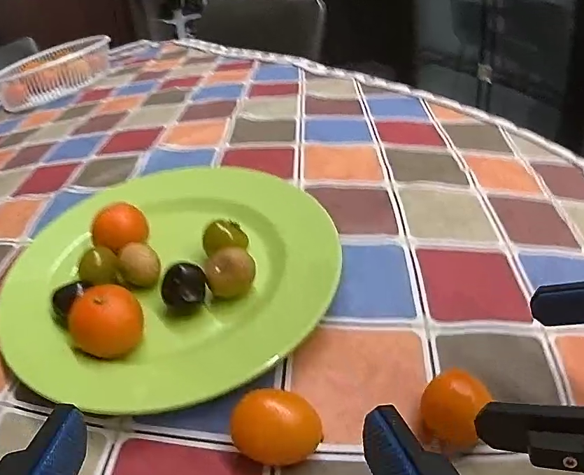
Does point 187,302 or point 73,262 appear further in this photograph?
point 73,262

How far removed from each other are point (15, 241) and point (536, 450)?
1.259 ft

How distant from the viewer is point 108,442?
6.84 inches

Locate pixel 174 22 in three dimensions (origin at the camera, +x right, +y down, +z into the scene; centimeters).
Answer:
(-54.6, -111.5, 194.0)

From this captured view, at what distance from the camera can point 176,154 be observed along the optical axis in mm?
416

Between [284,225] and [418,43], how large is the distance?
4.572 feet

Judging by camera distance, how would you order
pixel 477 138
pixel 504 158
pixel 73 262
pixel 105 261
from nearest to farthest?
pixel 105 261, pixel 73 262, pixel 504 158, pixel 477 138

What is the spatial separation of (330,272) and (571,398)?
153mm

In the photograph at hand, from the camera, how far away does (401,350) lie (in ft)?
0.708

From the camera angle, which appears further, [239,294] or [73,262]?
[73,262]

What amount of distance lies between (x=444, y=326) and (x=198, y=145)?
12.10 inches

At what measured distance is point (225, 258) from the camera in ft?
0.767

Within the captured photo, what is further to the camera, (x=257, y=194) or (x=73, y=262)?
(x=257, y=194)

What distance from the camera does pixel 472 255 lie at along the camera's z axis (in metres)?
0.276

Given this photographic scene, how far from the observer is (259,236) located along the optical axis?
28.8cm

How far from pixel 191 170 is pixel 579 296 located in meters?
0.288

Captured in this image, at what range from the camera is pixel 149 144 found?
0.445 meters

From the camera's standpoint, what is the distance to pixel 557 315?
166 millimetres

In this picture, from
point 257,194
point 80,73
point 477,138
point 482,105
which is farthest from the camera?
point 482,105

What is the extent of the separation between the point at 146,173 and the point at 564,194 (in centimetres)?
39.5

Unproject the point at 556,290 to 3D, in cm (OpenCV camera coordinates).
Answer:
(11.8, 1.9, 16.4)

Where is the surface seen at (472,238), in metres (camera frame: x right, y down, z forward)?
(0.130, -0.003, 0.291)

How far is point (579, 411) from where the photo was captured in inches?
3.90
